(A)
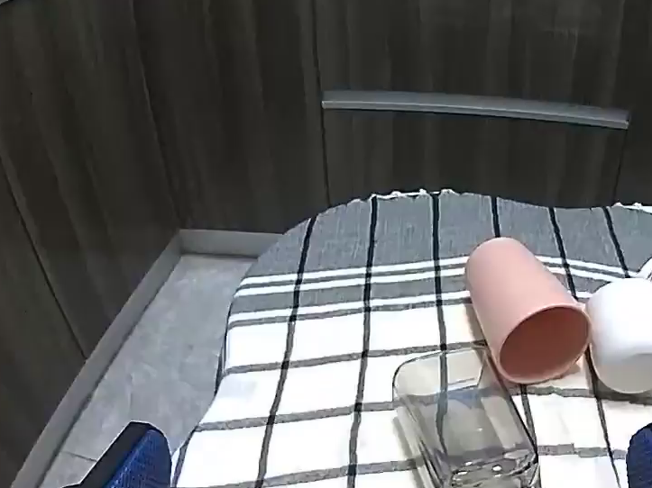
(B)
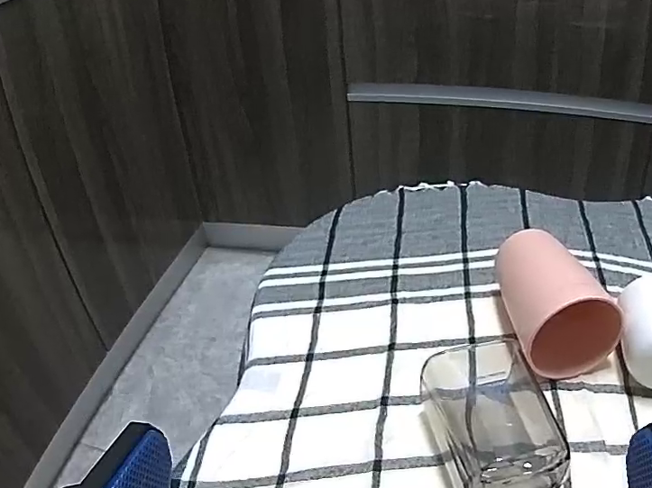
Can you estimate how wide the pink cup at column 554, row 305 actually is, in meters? 0.069 m
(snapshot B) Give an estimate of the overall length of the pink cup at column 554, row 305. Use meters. 0.121 m
